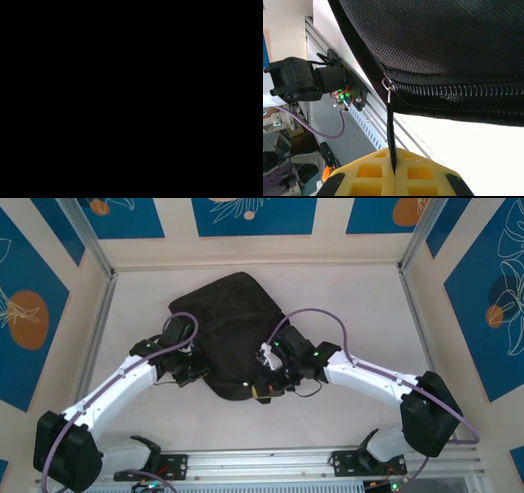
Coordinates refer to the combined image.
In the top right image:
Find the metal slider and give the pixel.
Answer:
(388,86)

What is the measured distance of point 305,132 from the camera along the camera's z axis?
2.752m

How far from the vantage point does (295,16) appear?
0.534m

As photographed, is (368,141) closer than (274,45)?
Yes

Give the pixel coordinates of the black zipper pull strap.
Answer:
[391,130]

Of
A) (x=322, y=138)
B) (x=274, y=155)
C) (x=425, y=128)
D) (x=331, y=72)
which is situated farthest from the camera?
(x=274, y=155)

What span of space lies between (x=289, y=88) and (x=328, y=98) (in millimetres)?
260

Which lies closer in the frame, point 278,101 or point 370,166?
point 370,166

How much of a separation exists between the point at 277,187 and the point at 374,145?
3.762 m

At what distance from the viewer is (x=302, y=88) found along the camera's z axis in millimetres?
309

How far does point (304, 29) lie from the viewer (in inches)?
22.73

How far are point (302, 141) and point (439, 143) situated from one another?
2.958 metres

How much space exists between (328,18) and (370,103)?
0.257 m

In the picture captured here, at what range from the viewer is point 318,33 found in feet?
1.608

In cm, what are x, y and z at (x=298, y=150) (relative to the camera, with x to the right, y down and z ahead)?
(-148.7, 82.8, 251.0)

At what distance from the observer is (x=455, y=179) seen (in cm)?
6.0

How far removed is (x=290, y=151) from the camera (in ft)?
7.778

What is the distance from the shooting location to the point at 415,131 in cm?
26.1

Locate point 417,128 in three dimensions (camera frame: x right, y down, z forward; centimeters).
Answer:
(3.9, 4.8, 25.5)
